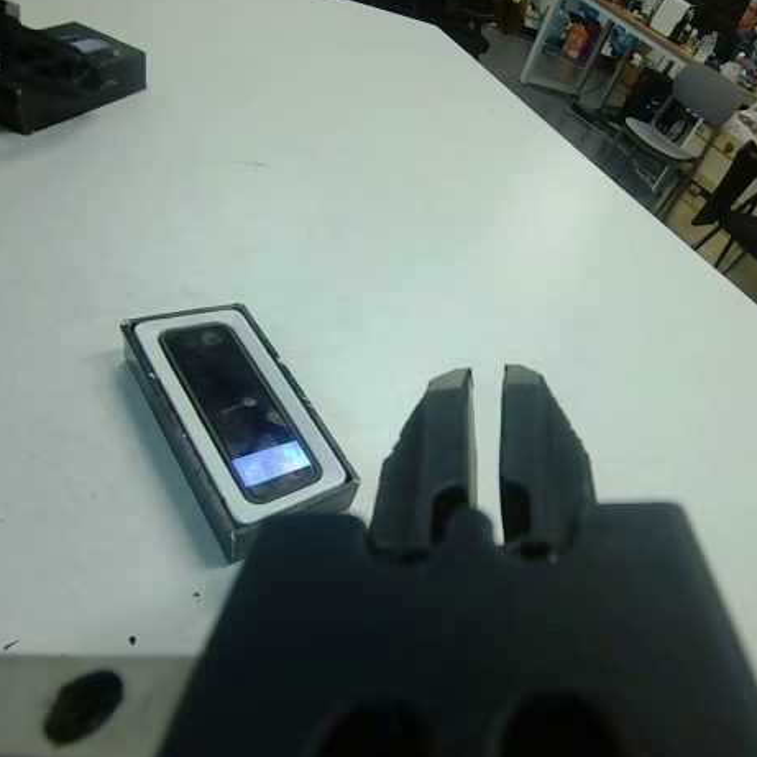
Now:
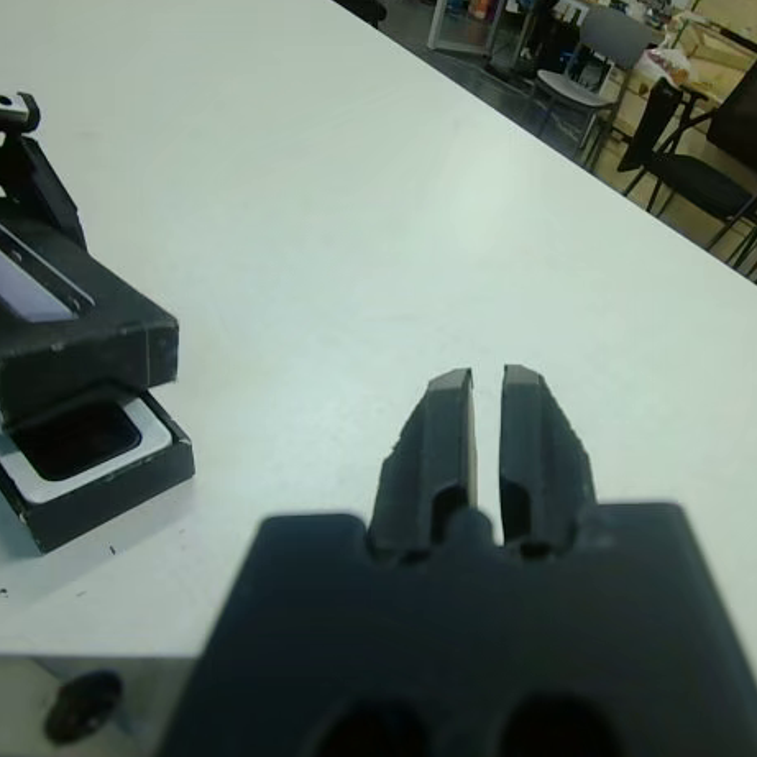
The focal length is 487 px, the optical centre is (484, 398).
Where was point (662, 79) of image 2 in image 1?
[750, 142]
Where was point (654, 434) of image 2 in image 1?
[743, 526]
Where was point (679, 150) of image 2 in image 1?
[756, 212]
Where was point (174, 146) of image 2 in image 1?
[330, 186]
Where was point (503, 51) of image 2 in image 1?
[592, 93]
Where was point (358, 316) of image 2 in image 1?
[482, 371]
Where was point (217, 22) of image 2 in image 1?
[361, 60]
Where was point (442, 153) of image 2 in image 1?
[554, 211]
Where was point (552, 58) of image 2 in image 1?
[638, 104]
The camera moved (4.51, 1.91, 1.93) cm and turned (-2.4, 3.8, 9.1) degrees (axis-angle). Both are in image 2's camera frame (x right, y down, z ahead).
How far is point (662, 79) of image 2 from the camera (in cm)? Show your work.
Same point in image 1: (750, 142)
Lens distortion: small
With the camera's turn undone = (750, 142) rotated by (2.4, -3.8, -9.1) degrees = (671, 87)
Parallax in x = 671 - 662 = 9 px, too small to triangulate
Estimated depth ≈ 198.7 cm
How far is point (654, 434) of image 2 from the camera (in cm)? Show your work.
Same point in image 1: (743, 526)
Lens distortion: small
With the camera's turn undone = (743, 526) rotated by (2.4, -3.8, -9.1) degrees = (716, 463)
Parallax in x = 716 - 654 = 62 px
Pixels from centre = 716 - 484 = 232 px
Depth = (focal length × move right - pixels from centre × move ahead) / parallax = (487 × 4.51 - 232 × 1.93) / 62 = (2196.37 - 447.76) / 62 = 1748.61 / 62 = 28.2 cm
